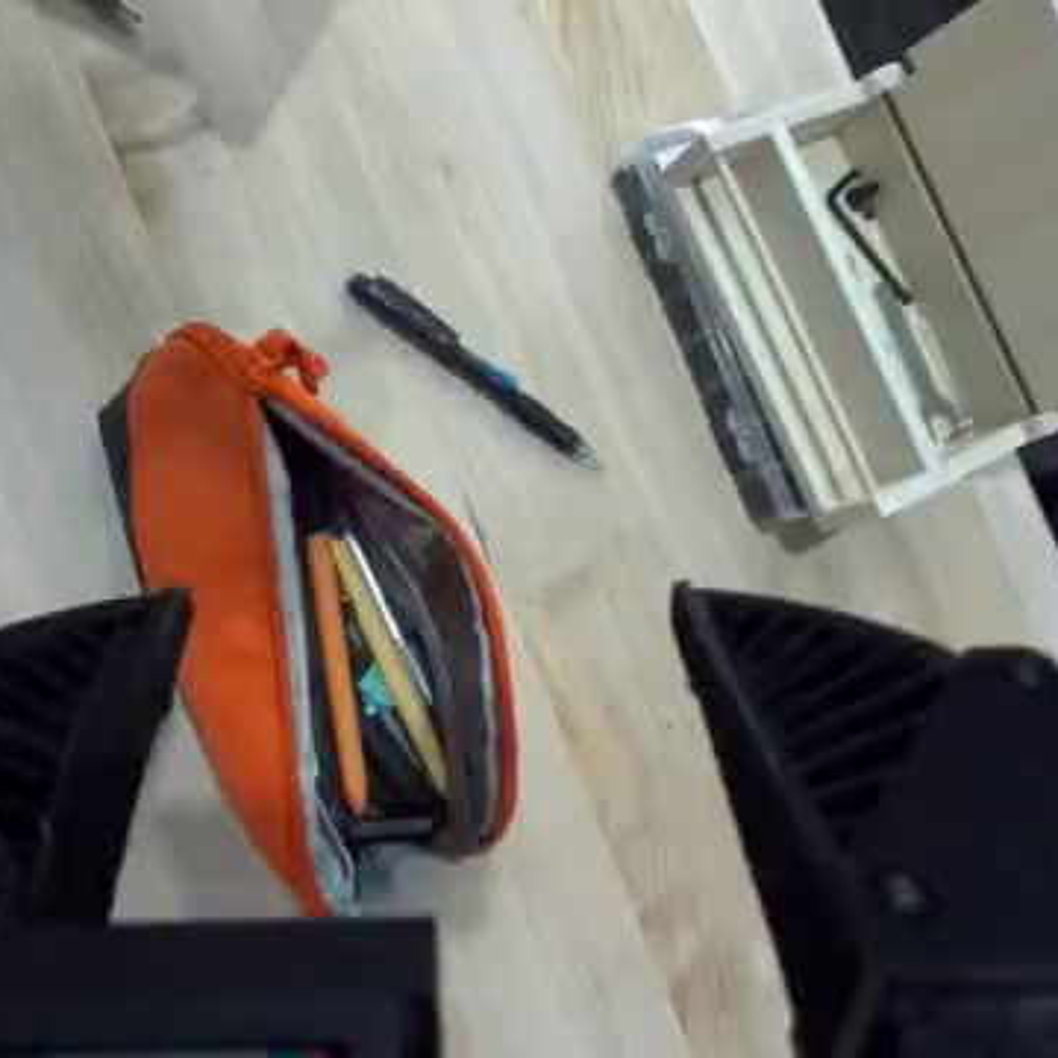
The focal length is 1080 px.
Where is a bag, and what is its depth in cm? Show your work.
Location: (345, 648)
Opposite edges: (206, 327), (422, 845)
Size in pixels = sqrt((422 - 206)^2 + (845 - 327)^2) = 561 px
Physical size ≈ 21.2 cm
Depth = focal length * physical size / size in pixels = 1080 * 21.2 / 561 = 40.8 cm
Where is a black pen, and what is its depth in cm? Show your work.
Location: (380, 295)
Opposite edges: (356, 277), (602, 469)
Size in pixels = sqrt((602 - 356)^2 + (469 - 277)^2) = 312 px
Physical size ≈ 14.3 cm
Depth = focal length * physical size / size in pixels = 1080 * 14.3 / 312 = 49.5 cm
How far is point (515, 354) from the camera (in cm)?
50.3
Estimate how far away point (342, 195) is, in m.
0.489
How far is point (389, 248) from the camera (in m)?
0.492
